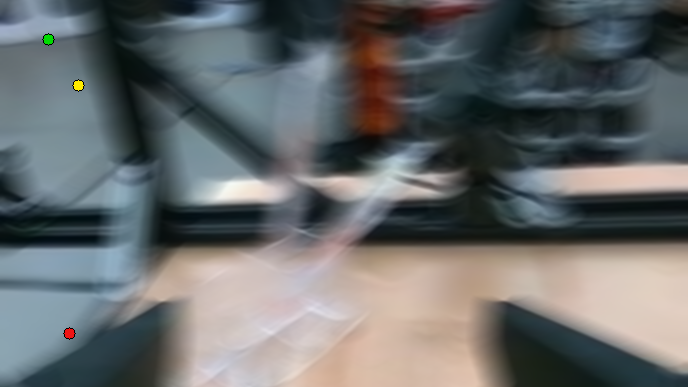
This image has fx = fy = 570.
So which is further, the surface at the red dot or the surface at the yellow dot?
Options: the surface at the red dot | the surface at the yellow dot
the surface at the yellow dot
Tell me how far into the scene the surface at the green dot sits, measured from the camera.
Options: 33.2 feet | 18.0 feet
18.0 feet
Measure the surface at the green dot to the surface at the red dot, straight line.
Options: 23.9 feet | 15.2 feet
15.2 feet
